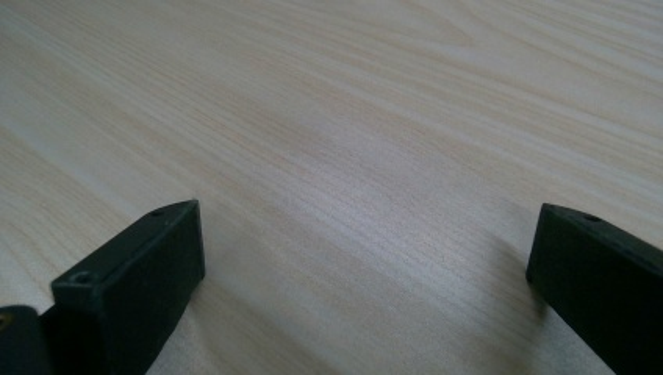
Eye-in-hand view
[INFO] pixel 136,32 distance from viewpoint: 14 centimeters
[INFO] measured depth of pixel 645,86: 13 centimeters
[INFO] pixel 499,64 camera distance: 14 centimeters
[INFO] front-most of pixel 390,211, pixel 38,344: pixel 38,344
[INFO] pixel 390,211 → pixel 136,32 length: 13 centimeters
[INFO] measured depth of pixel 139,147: 12 centimeters
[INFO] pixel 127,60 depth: 14 centimeters
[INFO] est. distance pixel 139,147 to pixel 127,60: 4 centimeters
